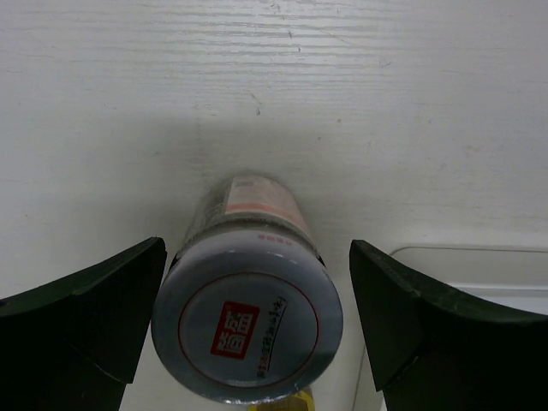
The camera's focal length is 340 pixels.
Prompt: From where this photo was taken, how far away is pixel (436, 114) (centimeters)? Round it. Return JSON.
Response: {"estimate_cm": 18}

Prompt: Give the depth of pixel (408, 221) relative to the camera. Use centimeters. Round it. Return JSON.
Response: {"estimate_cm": 20}

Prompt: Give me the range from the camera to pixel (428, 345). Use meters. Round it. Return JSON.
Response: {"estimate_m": 0.07}

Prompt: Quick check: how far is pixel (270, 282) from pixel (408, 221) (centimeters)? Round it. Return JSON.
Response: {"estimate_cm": 13}

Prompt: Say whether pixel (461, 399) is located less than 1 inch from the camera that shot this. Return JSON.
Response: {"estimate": false}

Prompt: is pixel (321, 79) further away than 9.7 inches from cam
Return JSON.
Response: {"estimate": false}

